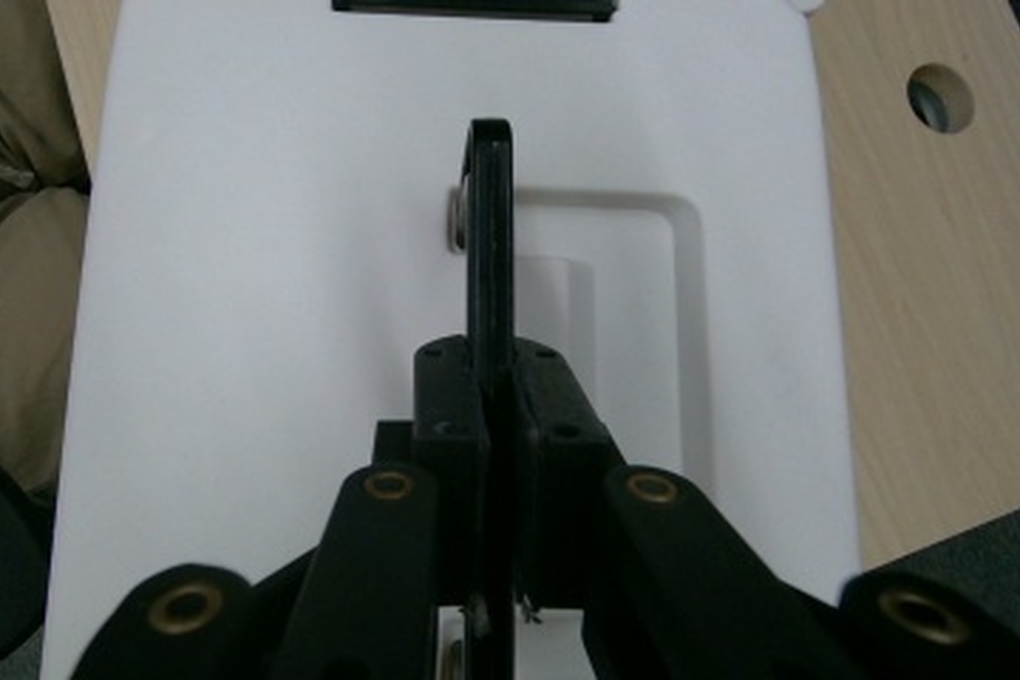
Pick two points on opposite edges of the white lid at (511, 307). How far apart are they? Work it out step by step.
True span: about 16.1 cm
Edge pixels: (77, 341), (834, 282)
Span in pixels = sqrt((834 - 77)^2 + (341 - 282)^2) = 759 px
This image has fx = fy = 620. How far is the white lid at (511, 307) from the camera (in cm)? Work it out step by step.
Distance = focal length * true span / span in pixels = 620 * 16.1 / 759 = 13.2 cm
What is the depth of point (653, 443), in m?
0.13
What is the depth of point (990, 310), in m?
0.37
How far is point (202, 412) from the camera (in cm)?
12.0
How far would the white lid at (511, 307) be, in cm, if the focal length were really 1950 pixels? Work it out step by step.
Distance = focal length * true span / span in pixels = 1950 * 16.1 / 759 = 41.4 cm
